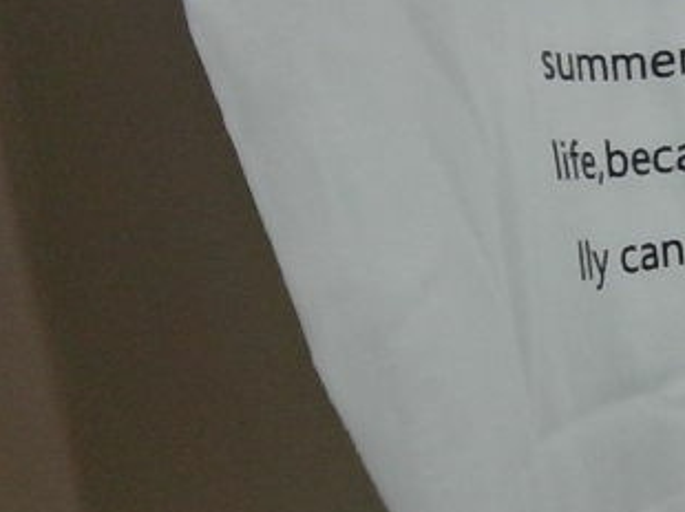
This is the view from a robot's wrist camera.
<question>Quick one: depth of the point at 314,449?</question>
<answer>Around 8.8 in.</answer>
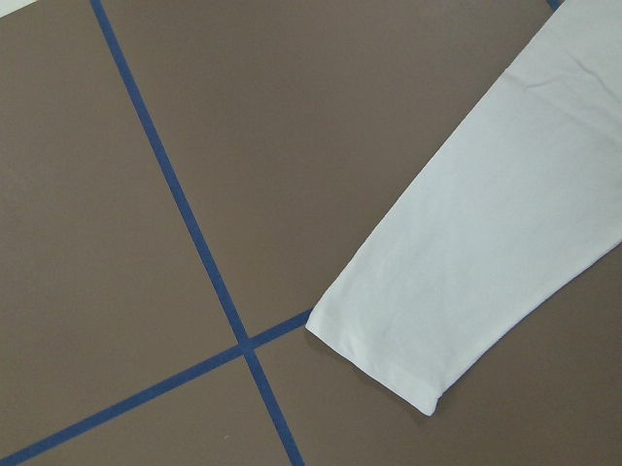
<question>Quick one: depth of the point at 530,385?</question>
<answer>Around 14.8 in.</answer>
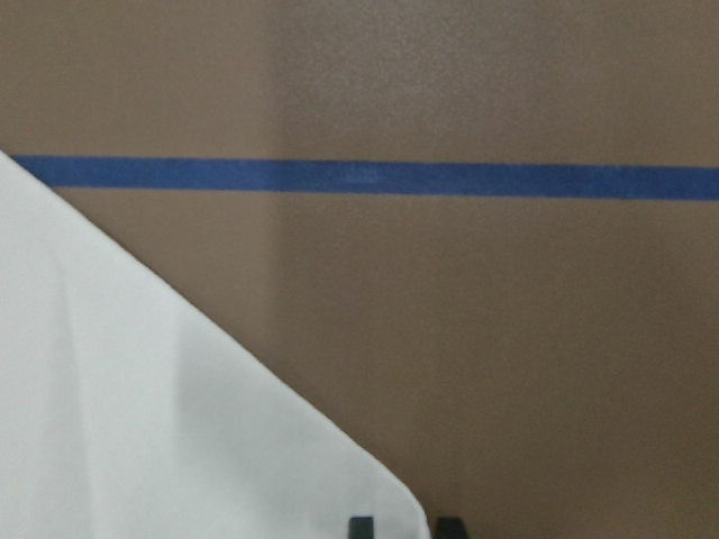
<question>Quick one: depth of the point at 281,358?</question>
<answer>Around 6.3 in.</answer>
